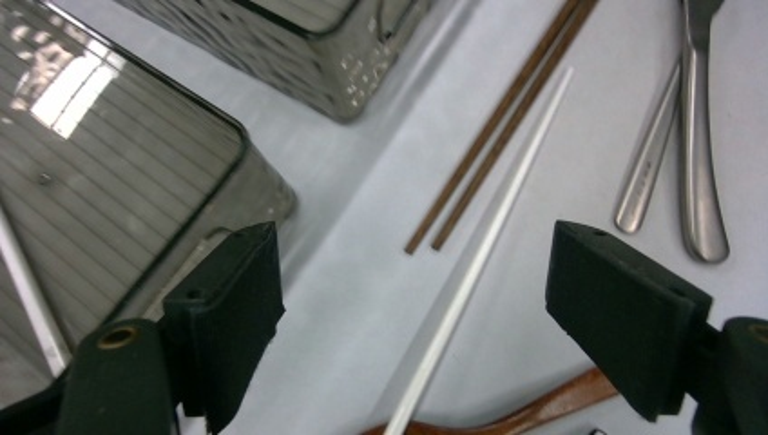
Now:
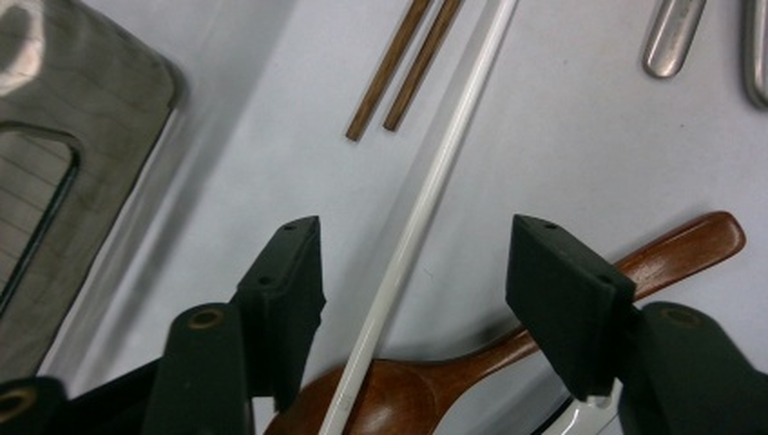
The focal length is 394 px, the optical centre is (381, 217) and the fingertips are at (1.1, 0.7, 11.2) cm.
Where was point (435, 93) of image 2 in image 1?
[469, 227]
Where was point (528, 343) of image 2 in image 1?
[527, 422]
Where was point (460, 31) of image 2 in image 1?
[489, 188]
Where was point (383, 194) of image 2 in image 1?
[426, 295]
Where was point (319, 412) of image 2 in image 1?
out of view
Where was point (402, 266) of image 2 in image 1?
[436, 350]
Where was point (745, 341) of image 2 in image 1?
out of view
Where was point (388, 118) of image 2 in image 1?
[435, 241]
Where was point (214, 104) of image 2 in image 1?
[315, 218]
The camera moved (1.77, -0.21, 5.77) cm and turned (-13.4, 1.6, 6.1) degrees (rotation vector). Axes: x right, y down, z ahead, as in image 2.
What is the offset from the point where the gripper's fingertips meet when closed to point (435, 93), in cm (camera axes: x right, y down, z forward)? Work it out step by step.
In image 1: (469, 227)
Lens distortion: small
Without the rotation = (469, 227) rotated by (13.4, -1.6, -6.1) degrees = (455, 125)
Disparity in y = 125 − 93 = 32 px
Pixels from centre = 125 − 217 = -92 px
Depth = (focal length × move down − pixels from centre × move ahead) ÷ disparity = (394 × (-0.21) − (-92) × 5.77) ÷ 32 = (-82.74 − (-530.84)) ÷ 32 = 448.1 ÷ 32 = 14.0 cm
Right of the camera = (x − centre x) × depth ÷ focal length = (435 − 381) × 14.0 ÷ 394 = 1.9 cm
Down from the camera = (y − centre y) × depth ÷ focal length = (93 − 217) × 14.0 ÷ 394 = -4.4 cm
From the fingertips = (right, down, depth) − fingertips = (1.9, -4.4, 14.0) − (1.1, 0.7, 11.2) = (0.8, -5.1, 2.8) cm
Is that point where the fingertips would close? no
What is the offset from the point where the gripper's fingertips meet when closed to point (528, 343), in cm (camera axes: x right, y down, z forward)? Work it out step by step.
In image 1: (527, 422)
Lens distortion: small
Without the rotation = (527, 422) rotated by (13.4, -1.6, -6.1) degrees = (518, 301)
Disparity in y = 301 − 343 = -42 px
Pixels from centre = 301 − 217 = 84 px
Depth = (focal length × move down − pixels from centre × move ahead) ÷ disparity = (394 × (-0.21) − 84 × 5.77) ÷ (-42) = (-82.74 − 484.68) ÷ (-42) = -567.42 ÷ (-42) = 13.5 cm
Right of the camera = (x − centre x) × depth ÷ focal length = (528 − 381) × 13.5 ÷ 394 = 5.0 cm
Down from the camera = (y − centre y) × depth ÷ focal length = (343 − 217) × 13.5 ÷ 394 = 4.3 cm
From the fingertips = (right, down, depth) − fingertips = (5.0, 4.3, 13.5) − (1.1, 0.7, 11.2) = (3.9, 3.6, 2.3) cm
Is that point where the fingertips would close? no
